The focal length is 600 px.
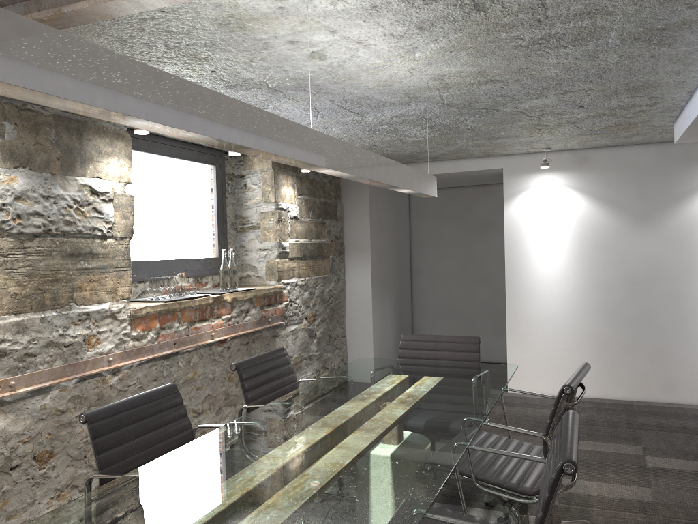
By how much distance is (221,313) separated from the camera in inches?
159

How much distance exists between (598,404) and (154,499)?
4.30 metres

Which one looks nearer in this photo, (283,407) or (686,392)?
(283,407)

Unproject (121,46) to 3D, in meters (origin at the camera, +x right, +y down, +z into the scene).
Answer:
(-0.86, -0.82, 2.30)

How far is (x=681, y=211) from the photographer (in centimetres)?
492

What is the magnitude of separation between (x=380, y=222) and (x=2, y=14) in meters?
5.41

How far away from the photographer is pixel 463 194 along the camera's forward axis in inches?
274

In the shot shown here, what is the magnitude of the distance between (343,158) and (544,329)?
3791 millimetres

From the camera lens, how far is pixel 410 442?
2.01m

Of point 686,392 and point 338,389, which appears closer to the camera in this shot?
point 338,389

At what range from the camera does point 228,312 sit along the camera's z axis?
4.12 metres

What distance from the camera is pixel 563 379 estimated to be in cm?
531

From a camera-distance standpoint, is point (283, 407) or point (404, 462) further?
point (283, 407)

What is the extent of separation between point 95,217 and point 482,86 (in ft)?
6.75

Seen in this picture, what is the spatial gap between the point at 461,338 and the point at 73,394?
2050mm

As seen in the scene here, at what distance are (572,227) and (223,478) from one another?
429 centimetres

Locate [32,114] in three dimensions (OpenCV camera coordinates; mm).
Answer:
(-1430, -667, 2731)

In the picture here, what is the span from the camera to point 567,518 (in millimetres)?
2970

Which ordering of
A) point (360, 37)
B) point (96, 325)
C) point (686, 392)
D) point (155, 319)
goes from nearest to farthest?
point (360, 37), point (96, 325), point (155, 319), point (686, 392)

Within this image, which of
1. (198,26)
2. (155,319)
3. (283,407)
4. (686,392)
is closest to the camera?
(198,26)

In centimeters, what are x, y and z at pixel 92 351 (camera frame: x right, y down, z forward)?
(-128, 45, 301)

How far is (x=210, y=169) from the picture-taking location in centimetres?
465

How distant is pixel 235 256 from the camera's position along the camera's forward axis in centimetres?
491
